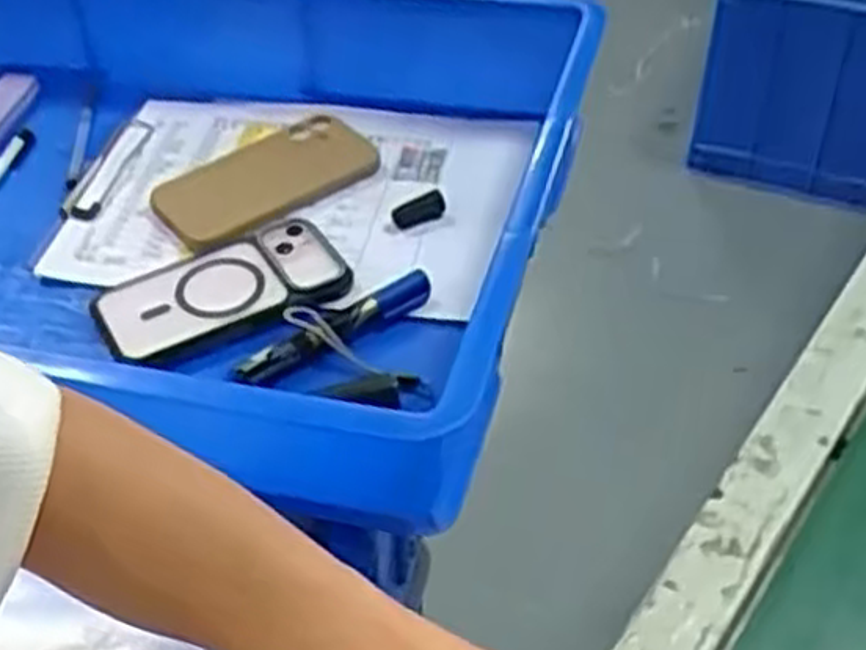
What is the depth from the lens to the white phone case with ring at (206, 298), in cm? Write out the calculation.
Opposite edges: (102, 335), (337, 251)
Real span across the view ≈ 15.6 cm
Apparent span = √((337 − 102)² + (335 − 251)²) = 250 px
Focal length ≈ 1100 px
Depth = focal length × real span / apparent span = 1100 × 15.6 / 250 = 68.6 cm
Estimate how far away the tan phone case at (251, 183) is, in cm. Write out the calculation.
Opposite edges: (165, 226), (362, 136)
Real span across the view ≈ 15.0 cm
Apparent span = √((362 − 165)² + (226 − 136)²) = 217 px
Depth = focal length × real span / apparent span = 1100 × 15.0 / 217 = 76.0 cm
